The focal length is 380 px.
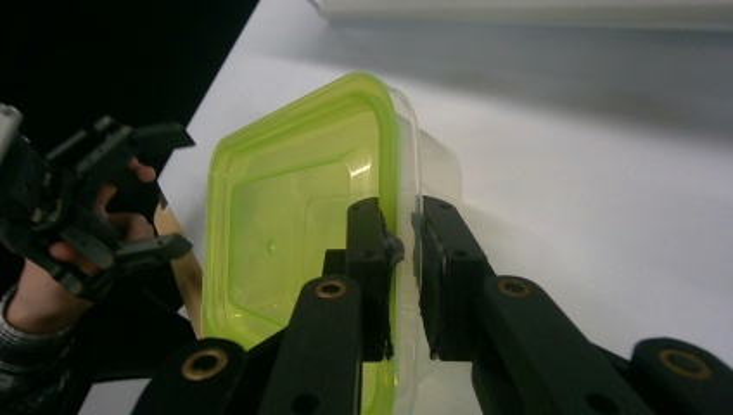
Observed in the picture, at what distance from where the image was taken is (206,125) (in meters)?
0.443

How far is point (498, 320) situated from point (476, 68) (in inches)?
6.82

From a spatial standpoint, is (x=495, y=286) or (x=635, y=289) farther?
(x=635, y=289)

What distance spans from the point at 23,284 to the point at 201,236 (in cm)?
13.1

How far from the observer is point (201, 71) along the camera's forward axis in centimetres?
63.7

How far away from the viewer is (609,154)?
146 mm

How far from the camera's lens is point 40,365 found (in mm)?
335

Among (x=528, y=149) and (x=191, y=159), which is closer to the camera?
(x=528, y=149)

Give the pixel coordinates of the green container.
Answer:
(286, 234)

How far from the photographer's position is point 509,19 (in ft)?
0.630

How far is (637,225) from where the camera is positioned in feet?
0.433

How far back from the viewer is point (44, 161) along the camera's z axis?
26.4 centimetres

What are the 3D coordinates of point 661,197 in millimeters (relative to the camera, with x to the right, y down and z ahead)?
(104, -4, 130)

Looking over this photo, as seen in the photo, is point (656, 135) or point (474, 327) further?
point (656, 135)

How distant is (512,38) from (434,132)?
0.202 ft

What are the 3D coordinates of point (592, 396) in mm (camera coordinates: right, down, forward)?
(29, 24, 47)

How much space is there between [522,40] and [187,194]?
35.7cm

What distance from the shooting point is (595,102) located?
0.511ft
